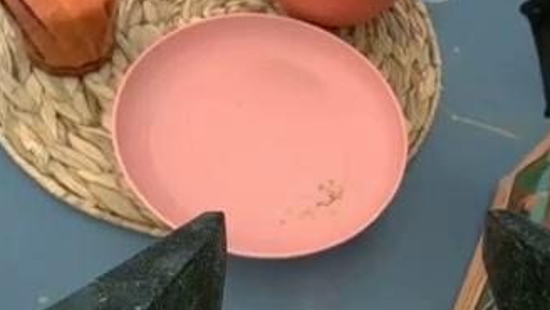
Of the surface at <453, 74> and the surface at <108, 245>, is the latter farther from the camera? Yes or no? no
Please report the distance between the lens and the surface at <306, 143>. The camera is 400 millimeters from the surface at <306, 143>.
checking depth order, the surface at <391, 82> or the surface at <383, 273> nearer the camera? The surface at <383, 273> is closer.
Is the camera closer to the surface at <240, 96> than to the surface at <155, 290>? Yes or no? no
From the surface at <383, 273>, how far is the surface at <108, 245>? It comes to 183 millimeters.
Distance, the surface at <391, 82> to the surface at <240, 96>? About 130 millimeters.
